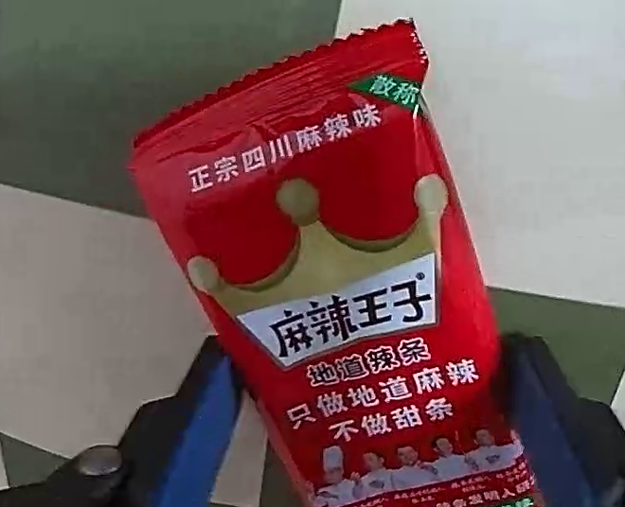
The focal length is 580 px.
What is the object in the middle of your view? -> A packet of spicy strips
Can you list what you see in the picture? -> I can see a red snack packet, the dark and blue fingers of my gripper, and a surface patterned in green and white.
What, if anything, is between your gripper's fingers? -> A red snack packet with a gold crown on it is between my gripper's fingers.
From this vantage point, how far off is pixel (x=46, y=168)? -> About 4.9 inches.
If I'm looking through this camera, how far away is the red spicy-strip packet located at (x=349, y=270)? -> About 3.9 inches.
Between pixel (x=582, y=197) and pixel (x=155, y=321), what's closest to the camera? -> Pixel (x=582, y=197).
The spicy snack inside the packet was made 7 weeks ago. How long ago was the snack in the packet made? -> It was made 7 weeks ago.
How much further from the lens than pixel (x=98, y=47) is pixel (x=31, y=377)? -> About 1.3 inches.
